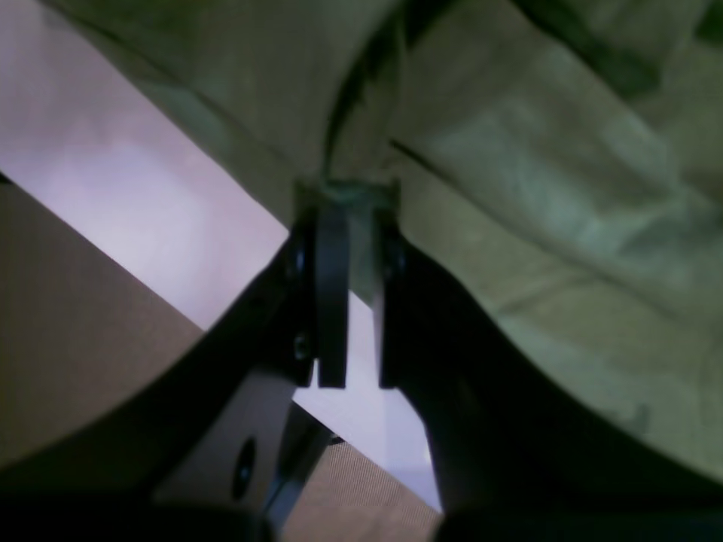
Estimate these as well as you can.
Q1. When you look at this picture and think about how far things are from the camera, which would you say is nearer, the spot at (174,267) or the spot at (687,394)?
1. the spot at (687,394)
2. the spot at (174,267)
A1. 1

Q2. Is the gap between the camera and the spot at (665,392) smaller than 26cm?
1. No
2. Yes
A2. 2

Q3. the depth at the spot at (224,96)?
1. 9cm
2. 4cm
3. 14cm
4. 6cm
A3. 3

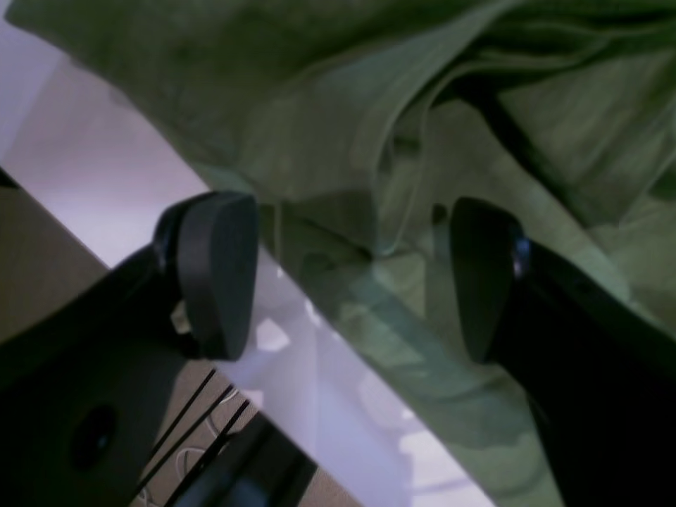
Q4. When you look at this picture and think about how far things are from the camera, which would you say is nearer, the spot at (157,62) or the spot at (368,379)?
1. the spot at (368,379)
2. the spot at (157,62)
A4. 2

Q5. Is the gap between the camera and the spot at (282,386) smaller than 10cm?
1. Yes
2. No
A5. 2

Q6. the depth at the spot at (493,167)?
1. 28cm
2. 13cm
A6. 2

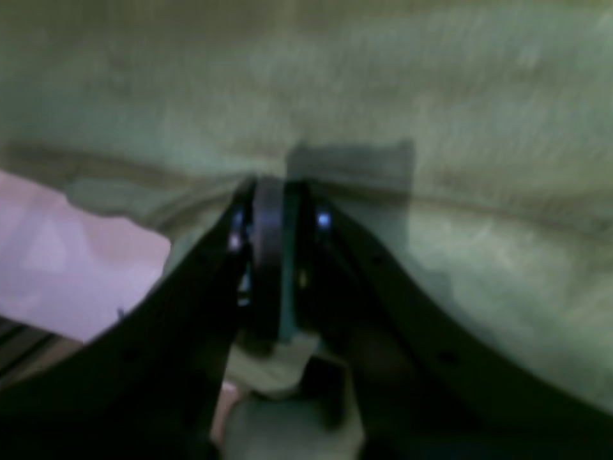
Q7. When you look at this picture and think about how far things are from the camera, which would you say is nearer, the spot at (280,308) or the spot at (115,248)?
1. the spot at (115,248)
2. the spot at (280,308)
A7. 2

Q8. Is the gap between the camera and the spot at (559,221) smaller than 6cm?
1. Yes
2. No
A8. 2

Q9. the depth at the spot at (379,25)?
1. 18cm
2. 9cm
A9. 2

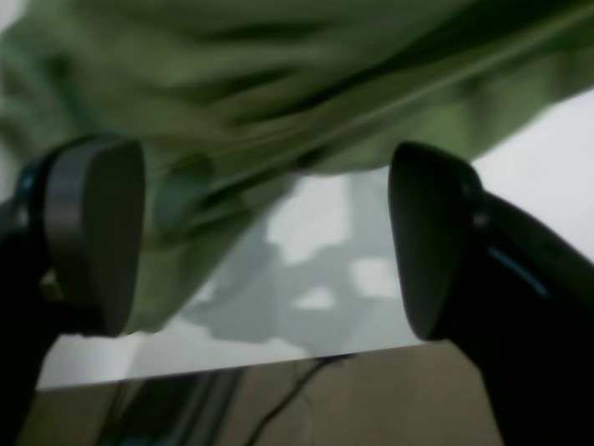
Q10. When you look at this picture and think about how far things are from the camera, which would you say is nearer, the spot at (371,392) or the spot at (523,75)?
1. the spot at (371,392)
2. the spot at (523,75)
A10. 2

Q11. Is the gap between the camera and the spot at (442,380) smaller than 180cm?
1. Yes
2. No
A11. 1

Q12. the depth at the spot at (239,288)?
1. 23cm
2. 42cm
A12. 1

